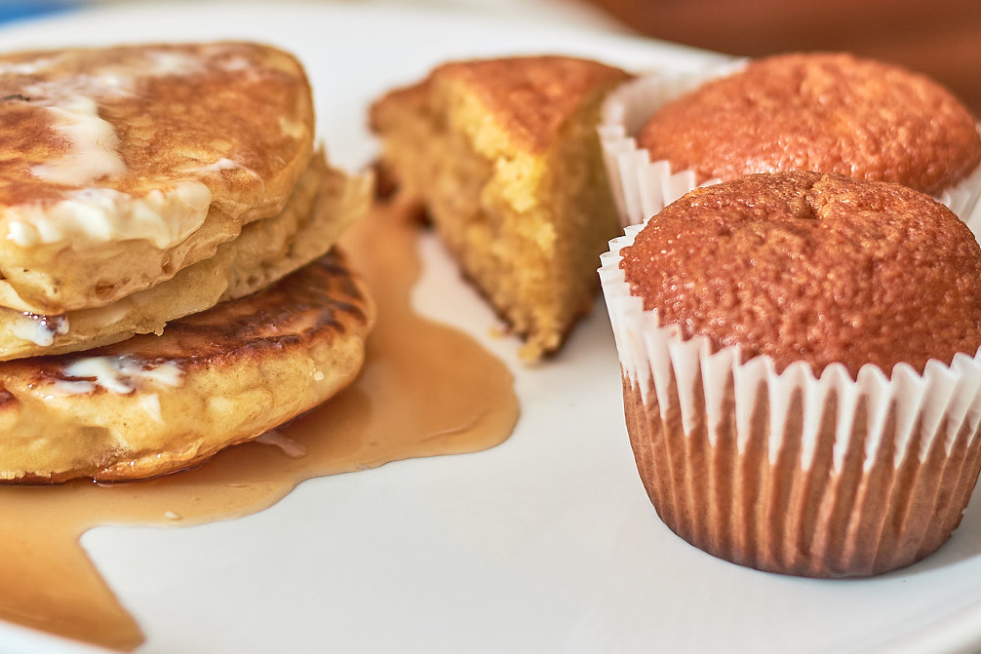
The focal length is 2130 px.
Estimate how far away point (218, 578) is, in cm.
33.3
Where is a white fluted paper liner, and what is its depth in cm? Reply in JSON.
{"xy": [807, 389], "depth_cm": 32.6}
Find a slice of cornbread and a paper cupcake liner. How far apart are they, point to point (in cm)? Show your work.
Slice of cornbread: pixel (511, 181), depth: about 42.6 cm
Paper cupcake liner: pixel (809, 442), depth: about 33.1 cm
Offset in the image plane: about 5.9 cm
Depth offset = 42.6 - 33.1 = 9.5 cm
Distance = sqrt(offset in the image plane^2 + depth offset^2) = sqrt(5.9^2 + 9.5^2) = 11.2 cm
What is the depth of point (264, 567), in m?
0.337
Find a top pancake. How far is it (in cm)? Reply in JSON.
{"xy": [57, 169], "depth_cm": 34.7}
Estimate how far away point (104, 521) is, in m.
0.346
